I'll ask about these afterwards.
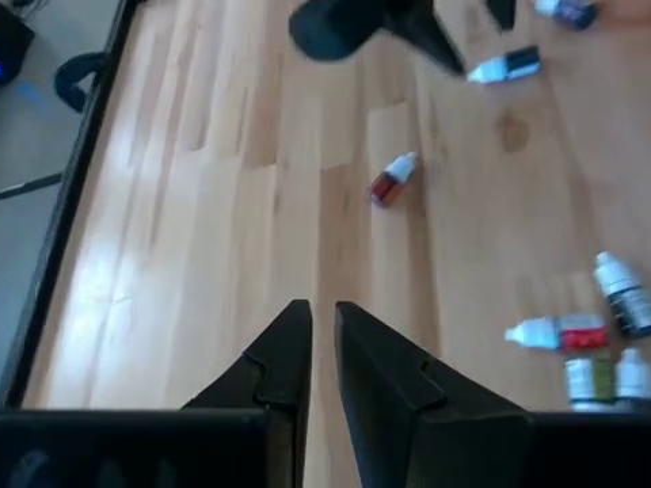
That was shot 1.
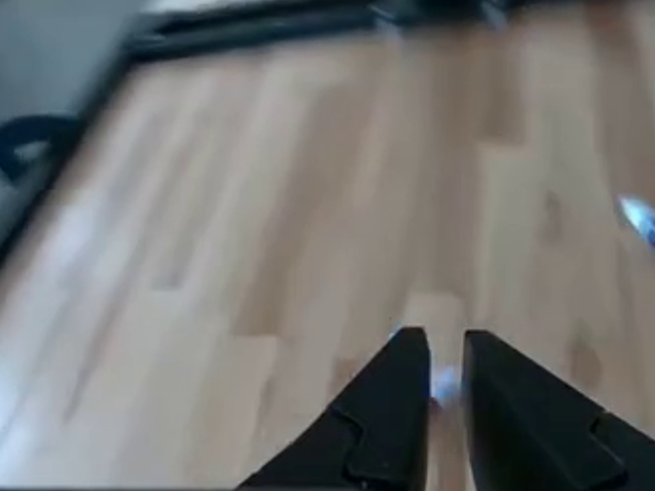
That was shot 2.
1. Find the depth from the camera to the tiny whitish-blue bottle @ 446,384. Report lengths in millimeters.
The tiny whitish-blue bottle @ 446,384 sits about 360 mm away.
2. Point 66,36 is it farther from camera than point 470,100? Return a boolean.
True
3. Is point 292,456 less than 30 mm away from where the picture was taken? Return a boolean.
False
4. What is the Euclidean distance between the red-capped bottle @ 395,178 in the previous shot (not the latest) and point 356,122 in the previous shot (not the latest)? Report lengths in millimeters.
Close to 84 mm.
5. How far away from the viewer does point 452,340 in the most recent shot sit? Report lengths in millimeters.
I'd estimate 390 mm.
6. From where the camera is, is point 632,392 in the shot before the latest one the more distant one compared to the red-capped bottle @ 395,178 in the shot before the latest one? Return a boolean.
False
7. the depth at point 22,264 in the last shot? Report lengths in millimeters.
573 mm, roughly.
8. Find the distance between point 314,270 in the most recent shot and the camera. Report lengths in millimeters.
About 466 mm from the camera.
